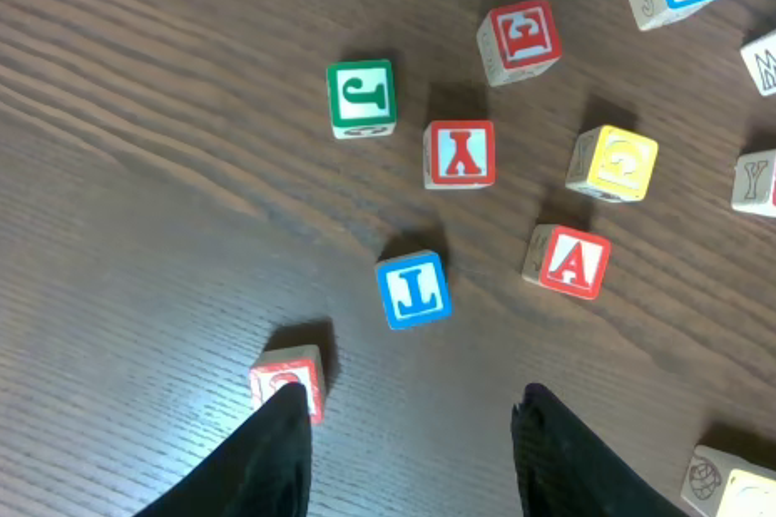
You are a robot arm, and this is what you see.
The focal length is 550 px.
Drawing a vertical divider line midway between the green-lettered block seen at column 358, row 79 and the yellow block seen at column 626, row 153, which side of it is the green-lettered block seen at column 358, row 79 on, left or right?
=> left
For an observer opposite the camera and looking at it, does the green-lettered block seen at column 358, row 79 appear to the right of the yellow block seen at column 626, row 153?
=> yes
